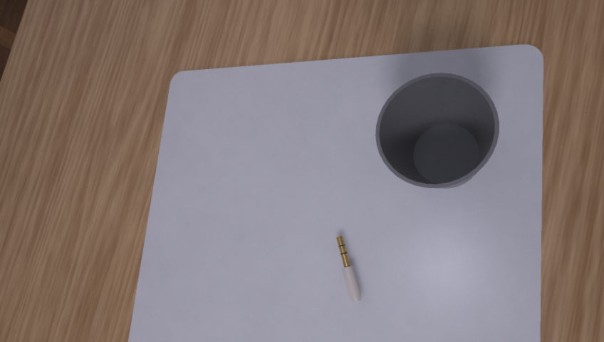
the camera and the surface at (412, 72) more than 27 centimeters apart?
yes
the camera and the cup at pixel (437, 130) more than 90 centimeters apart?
no
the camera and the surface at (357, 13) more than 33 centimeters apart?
yes
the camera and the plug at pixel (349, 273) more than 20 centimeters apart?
yes
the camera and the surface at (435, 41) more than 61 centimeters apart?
no
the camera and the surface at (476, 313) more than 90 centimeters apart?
no
